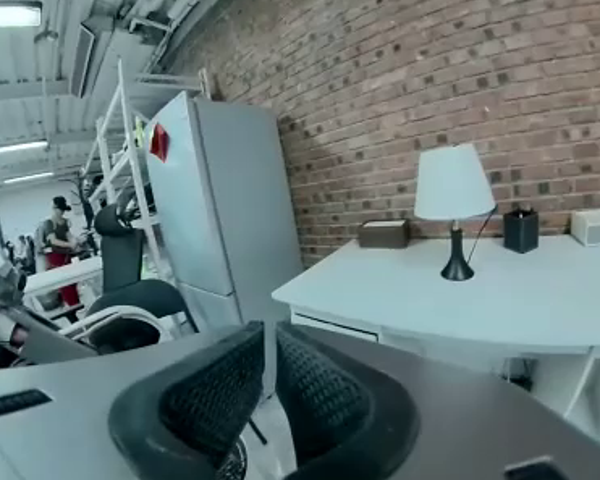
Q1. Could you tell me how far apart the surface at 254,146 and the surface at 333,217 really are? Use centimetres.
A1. 55.3 cm

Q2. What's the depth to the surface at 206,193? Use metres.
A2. 0.897 m

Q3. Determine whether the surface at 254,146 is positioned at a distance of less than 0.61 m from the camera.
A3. No

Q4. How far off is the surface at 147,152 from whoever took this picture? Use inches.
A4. 42.0 in

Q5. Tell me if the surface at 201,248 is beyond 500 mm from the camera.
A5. Yes

